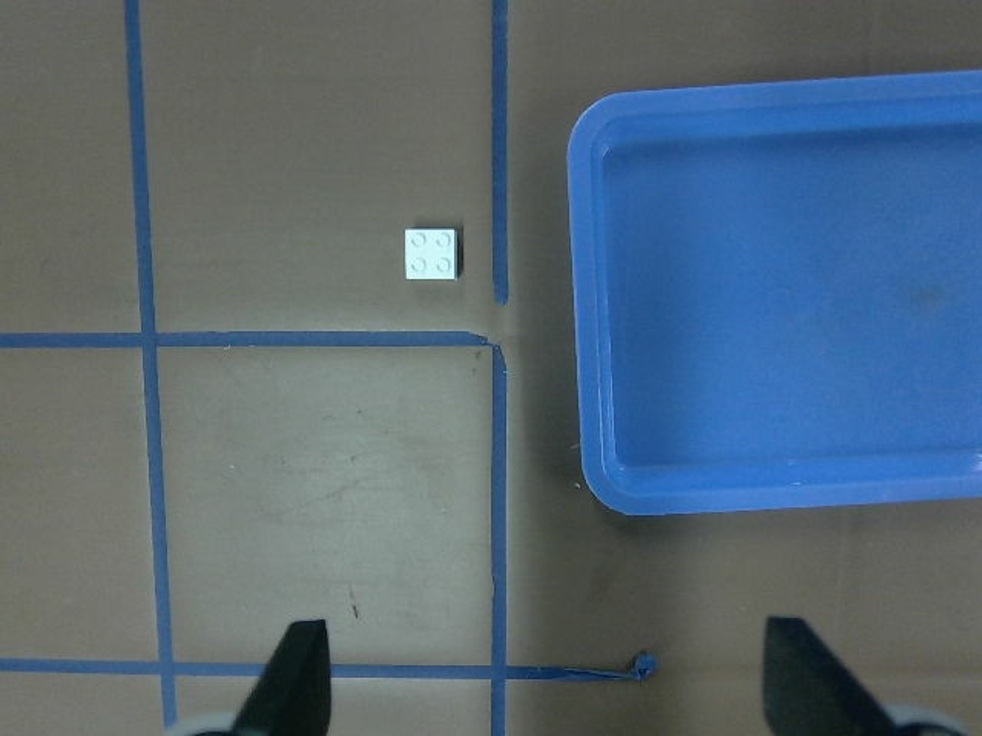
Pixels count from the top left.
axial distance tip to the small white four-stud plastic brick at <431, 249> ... 32.2 centimetres
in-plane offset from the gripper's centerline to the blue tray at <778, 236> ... right by 17.4 centimetres, then up by 11.2 centimetres
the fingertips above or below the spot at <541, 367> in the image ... below
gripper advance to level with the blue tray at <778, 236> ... 31.9 centimetres
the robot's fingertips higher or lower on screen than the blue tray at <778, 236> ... lower
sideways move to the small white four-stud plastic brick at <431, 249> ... left by 5.5 centimetres
